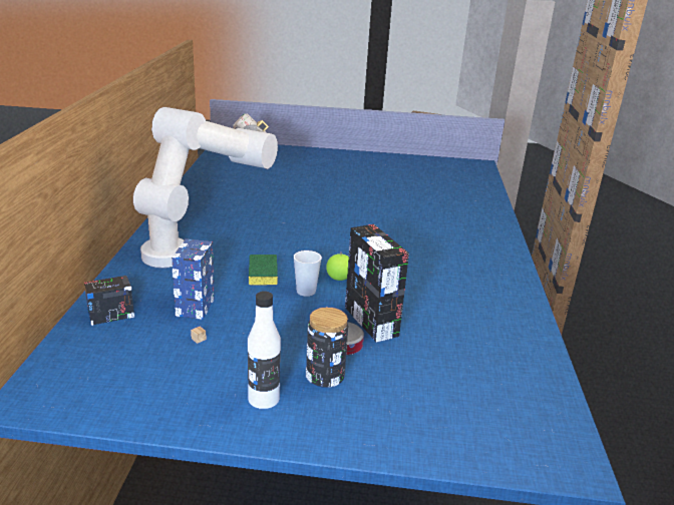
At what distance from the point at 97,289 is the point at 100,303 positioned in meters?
0.032

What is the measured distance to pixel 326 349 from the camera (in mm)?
1241

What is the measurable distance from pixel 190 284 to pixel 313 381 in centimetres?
36.9

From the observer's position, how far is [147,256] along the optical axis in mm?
1669

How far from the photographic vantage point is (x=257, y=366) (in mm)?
1181

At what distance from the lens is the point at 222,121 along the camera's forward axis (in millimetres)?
2610

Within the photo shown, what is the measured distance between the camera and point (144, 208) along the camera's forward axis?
1629 mm

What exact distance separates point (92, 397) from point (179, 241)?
1.978 feet

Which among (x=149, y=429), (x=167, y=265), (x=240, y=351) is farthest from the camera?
(x=167, y=265)

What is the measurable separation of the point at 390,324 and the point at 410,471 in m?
0.389

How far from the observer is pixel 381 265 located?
135.8 centimetres

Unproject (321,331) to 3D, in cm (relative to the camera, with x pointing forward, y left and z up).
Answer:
(122.9, 2.9, -14.9)

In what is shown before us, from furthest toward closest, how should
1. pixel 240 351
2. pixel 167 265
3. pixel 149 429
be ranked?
pixel 167 265 → pixel 240 351 → pixel 149 429

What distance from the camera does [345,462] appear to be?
1.117 m

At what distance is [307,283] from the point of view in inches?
61.98

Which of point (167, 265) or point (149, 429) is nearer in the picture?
point (149, 429)

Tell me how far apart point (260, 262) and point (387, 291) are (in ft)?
1.392

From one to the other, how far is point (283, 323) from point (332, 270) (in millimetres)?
225

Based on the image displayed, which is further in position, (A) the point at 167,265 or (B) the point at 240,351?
(A) the point at 167,265

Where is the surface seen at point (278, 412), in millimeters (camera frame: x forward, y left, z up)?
(1218, 110, -300)

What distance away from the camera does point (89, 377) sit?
1.273 metres

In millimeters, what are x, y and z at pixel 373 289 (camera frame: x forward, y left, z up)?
(1408, -79, -79)
